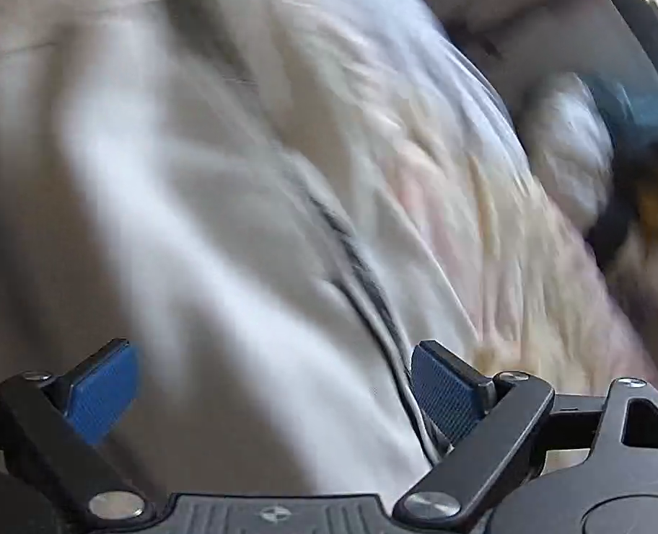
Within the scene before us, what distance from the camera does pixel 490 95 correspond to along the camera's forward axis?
25.64 inches

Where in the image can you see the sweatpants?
(242,238)

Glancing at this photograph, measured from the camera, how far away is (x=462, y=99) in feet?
1.840

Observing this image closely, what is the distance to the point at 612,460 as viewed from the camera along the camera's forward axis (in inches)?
2.77

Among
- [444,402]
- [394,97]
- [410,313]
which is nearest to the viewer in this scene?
[444,402]

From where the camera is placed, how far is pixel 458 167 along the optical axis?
19.90 inches

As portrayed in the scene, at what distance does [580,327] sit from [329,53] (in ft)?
1.484

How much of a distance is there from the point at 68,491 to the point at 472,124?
55.5 cm

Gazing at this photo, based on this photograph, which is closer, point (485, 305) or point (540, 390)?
point (540, 390)

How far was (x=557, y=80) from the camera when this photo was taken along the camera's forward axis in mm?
1292

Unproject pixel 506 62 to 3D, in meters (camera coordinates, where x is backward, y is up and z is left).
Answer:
(-1.480, 0.601, -0.545)

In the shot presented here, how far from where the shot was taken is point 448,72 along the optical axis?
0.571 meters

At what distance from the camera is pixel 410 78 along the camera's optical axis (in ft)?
1.636

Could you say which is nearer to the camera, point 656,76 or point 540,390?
point 540,390

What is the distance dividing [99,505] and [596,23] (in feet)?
5.676

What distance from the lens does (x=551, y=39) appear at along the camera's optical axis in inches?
56.14

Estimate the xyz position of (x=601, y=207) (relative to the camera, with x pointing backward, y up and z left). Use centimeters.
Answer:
(-117.4, 12.8, -65.7)

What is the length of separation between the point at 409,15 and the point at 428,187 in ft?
0.801
